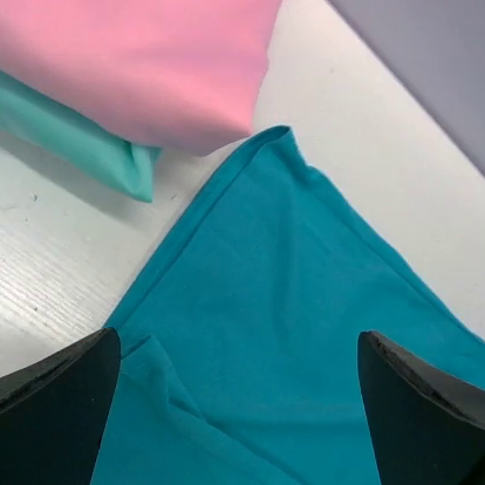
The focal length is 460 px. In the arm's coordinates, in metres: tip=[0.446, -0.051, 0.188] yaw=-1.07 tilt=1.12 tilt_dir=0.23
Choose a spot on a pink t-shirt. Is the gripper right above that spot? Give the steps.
Pink t-shirt: at (168, 73)
Spot straight below the gripper: (122, 348)
Error right in the picture ~ -0.007 m, after correcting for the viewing angle (in raw pixels, the point is right of the landing spot)
Error up in the picture ~ 0.136 m
Picture right, in the arm's axes = (cos(yaw), sin(yaw)) = (cos(-1.07), sin(-1.07)) = (0.480, -0.877)
Picture up, in the arm's axes = (-sin(yaw), cos(yaw)) = (0.877, 0.480)
Move = error right * picture right + error up * picture up = -0.007 * (0.480, -0.877) + 0.136 * (0.877, 0.480) = (0.116, 0.071) m
New position = tip + move = (0.446, -0.051) + (0.116, 0.071) = (0.562, 0.020) m
Distance to move = sqrt(0.116**2 + 0.071**2) = 0.136 m
Lined up (within 0.02 m)? 0.136 >= 0.02, so no
